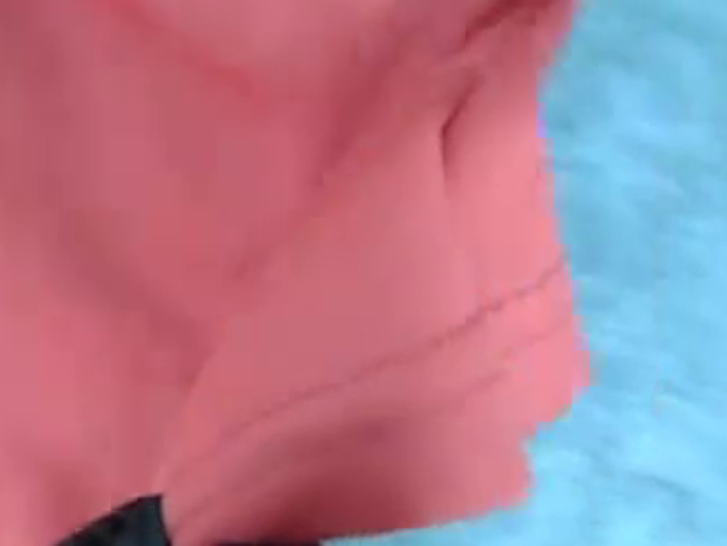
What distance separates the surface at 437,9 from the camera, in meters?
0.140 m
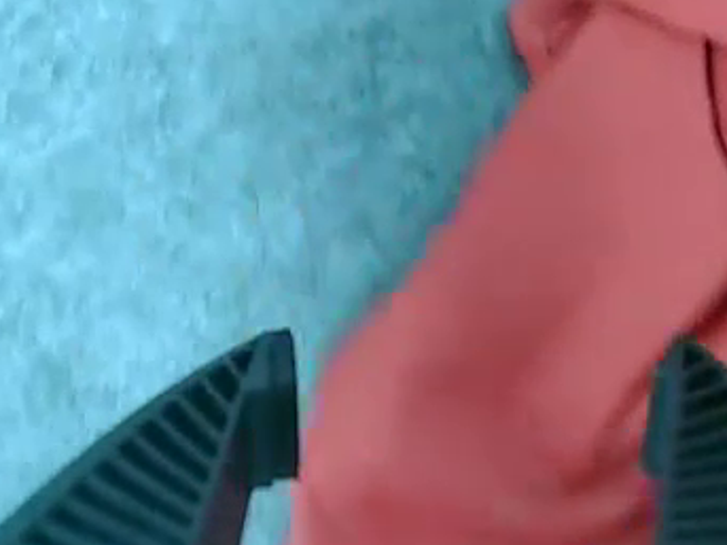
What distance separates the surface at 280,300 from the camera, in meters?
0.253 m
